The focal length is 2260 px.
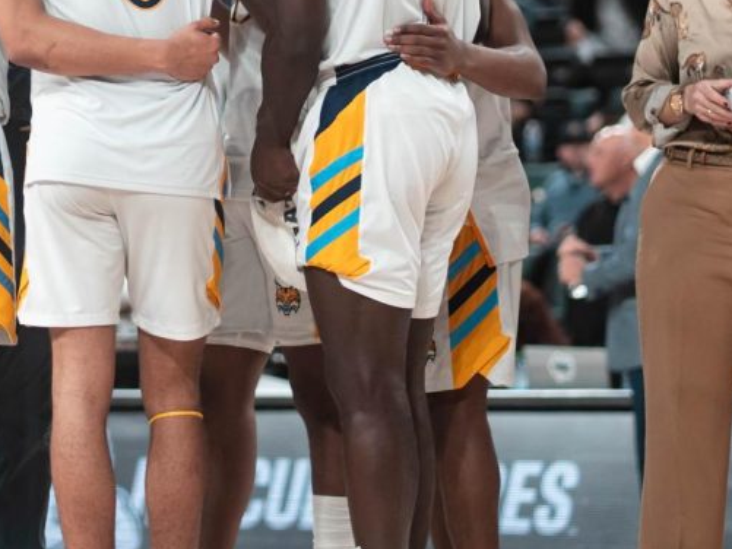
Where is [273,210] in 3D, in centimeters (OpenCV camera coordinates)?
(-22, -15, 542)

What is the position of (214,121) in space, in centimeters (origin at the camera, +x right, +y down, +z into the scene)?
(-35, -35, 520)

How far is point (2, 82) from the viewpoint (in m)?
5.48

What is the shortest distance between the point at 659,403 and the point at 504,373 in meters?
0.45

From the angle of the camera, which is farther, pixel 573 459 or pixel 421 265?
pixel 573 459

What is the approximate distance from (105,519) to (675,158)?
1.57 meters

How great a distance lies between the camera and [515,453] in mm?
8854

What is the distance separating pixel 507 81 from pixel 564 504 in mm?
3515

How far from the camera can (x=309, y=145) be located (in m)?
5.24

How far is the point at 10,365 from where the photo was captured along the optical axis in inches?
224

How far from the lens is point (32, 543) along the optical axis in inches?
222

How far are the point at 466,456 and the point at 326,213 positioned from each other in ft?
2.60

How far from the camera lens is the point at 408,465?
510cm

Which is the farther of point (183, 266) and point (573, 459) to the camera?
point (573, 459)

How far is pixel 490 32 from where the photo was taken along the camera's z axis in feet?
18.6

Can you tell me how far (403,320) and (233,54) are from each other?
99cm

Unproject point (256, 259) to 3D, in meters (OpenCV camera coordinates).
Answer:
(-0.27, -0.04, 5.66)

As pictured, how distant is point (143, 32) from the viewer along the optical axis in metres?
5.14

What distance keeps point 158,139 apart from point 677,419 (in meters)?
1.36

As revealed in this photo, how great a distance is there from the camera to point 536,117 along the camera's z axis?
47.2ft
